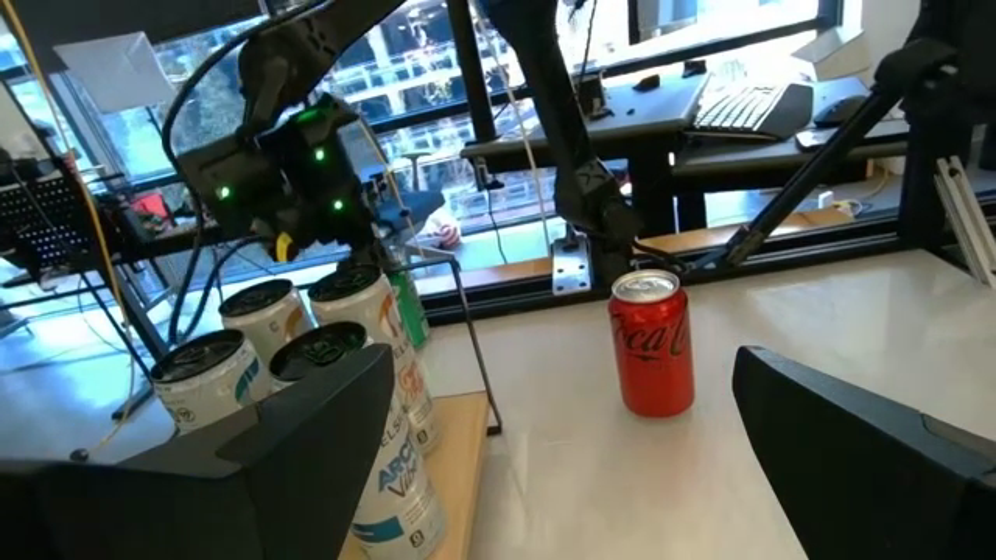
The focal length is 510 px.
Give your best guess for how wide the Coca-Cola can is. Give it in cm. -> 6.3
how long is the Coca-Cola can
Give it in cm. -> 13.1
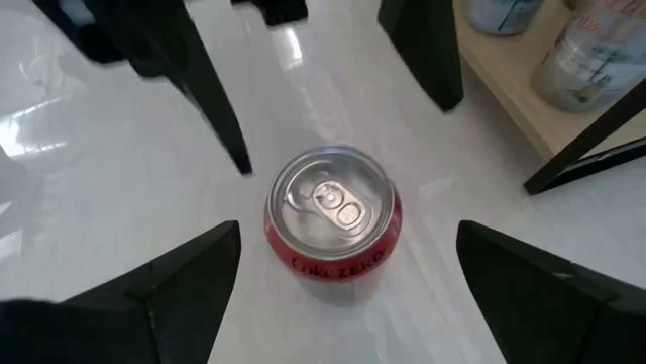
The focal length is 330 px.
Give your best guess for how wide the can is. Give it in cm. -> 5.9
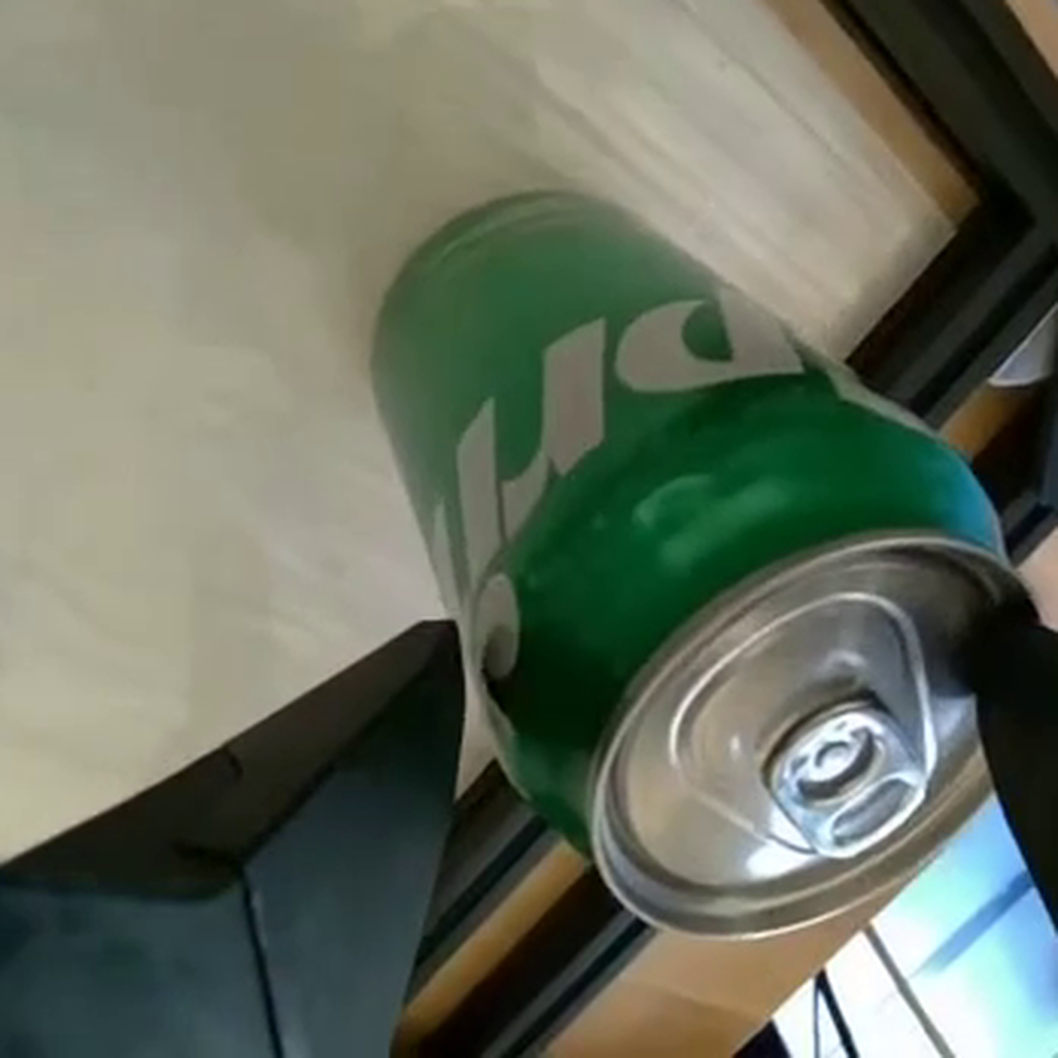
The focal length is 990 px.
Give your best guess for how wide the green can is. Give it in cm. -> 5.6
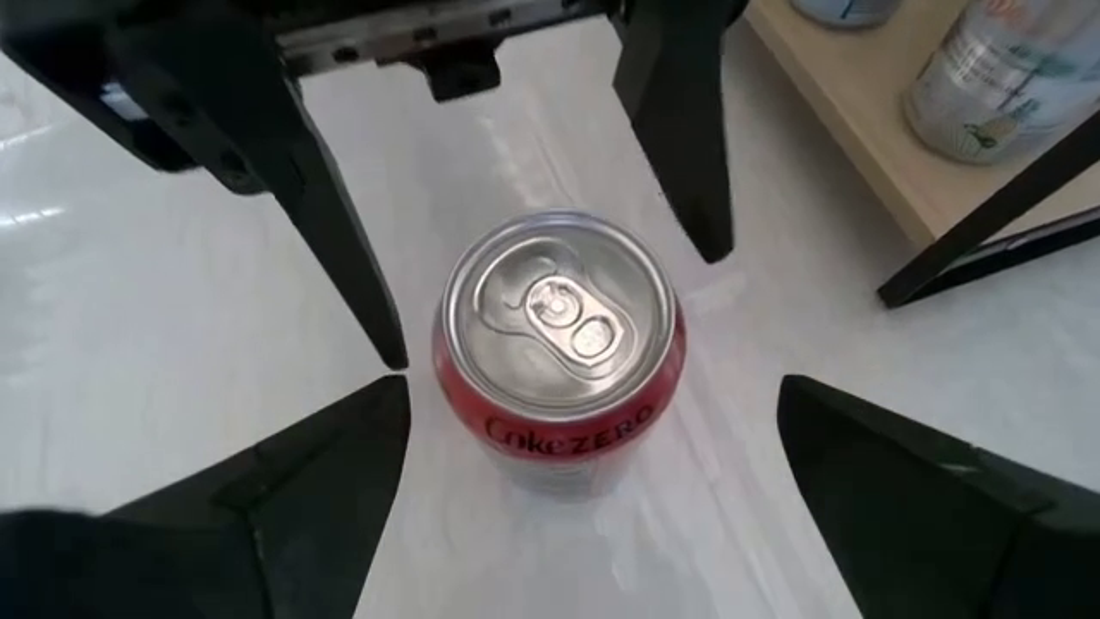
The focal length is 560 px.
Give your best guess for how wide the red Coke Zero can is. Give it in cm. -> 5.8
